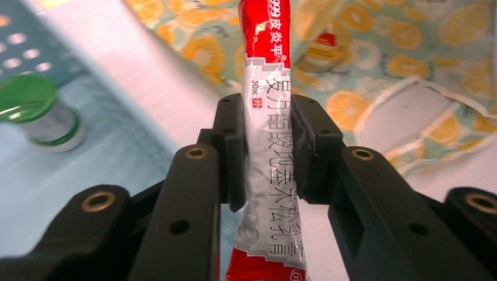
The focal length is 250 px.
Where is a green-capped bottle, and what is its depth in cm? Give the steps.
Position in the image: (33, 109)
Edges: (27, 133), (56, 88)
Apparent size = √((56 − 27)² + (133 − 88)²) = 54 px
Actual size ≈ 3.8 cm
Depth = focal length × actual size / apparent size = 250 × 3.8 / 54 = 17.6 cm
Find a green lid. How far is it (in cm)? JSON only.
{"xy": [28, 90], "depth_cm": 17.3}
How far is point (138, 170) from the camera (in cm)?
21.6
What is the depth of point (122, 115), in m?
0.179
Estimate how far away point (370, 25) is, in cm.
32.6
